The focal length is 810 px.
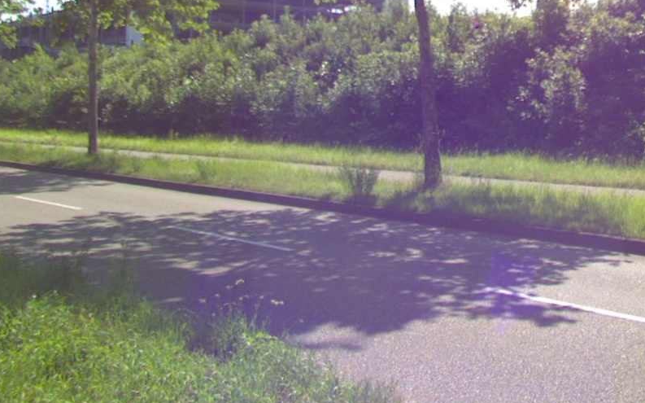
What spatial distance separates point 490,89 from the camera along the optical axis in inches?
1127

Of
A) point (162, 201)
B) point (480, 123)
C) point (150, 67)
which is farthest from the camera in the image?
point (150, 67)

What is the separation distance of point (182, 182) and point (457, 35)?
1652 cm

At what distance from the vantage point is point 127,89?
48874mm

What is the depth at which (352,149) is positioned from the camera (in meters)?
31.1

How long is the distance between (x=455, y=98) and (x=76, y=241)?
20055mm

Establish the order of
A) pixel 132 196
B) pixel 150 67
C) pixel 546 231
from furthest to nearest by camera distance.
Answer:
pixel 150 67 → pixel 132 196 → pixel 546 231

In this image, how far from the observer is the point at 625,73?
85.0 feet

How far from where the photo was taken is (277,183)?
17.0 metres

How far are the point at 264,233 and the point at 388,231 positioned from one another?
5.63ft

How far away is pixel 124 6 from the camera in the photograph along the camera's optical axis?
2751 centimetres

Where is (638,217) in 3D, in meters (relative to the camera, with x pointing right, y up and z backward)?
(4.23, -0.25, -10.55)

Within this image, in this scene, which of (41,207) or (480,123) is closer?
(41,207)

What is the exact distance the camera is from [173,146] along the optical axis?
3800cm

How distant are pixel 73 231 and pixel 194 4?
16743 mm

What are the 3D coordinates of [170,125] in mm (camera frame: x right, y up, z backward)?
(-7831, 3921, -44042)

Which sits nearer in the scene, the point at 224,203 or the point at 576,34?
the point at 224,203

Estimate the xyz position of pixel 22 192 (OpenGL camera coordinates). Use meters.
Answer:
(-6.19, 0.25, -18.38)

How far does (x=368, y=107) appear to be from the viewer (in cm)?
3288

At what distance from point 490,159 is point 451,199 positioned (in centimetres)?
1111

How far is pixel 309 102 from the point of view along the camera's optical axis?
3574 cm

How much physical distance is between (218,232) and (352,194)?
3231 millimetres
